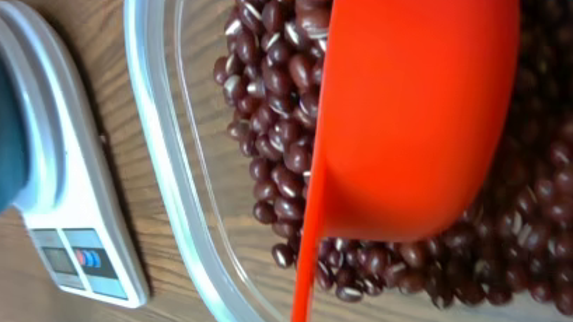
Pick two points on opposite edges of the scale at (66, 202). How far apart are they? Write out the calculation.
Real span ~ 21.4 cm
Opposite edges: (1, 0), (98, 300)
Span in the image = sqrt((98 - 1)**2 + (300 - 0)**2) = 315 px
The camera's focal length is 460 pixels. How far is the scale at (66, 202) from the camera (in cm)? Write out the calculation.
Distance = focal length * real span / span in the image = 460 * 21.4 / 315 = 31.3 cm
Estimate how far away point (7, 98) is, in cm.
26.1
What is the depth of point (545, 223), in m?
0.099
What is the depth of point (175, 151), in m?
0.120
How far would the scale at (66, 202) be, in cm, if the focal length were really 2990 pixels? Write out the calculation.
Distance = focal length * real span / span in the image = 2990 * 21.4 / 315 = 203.1 cm
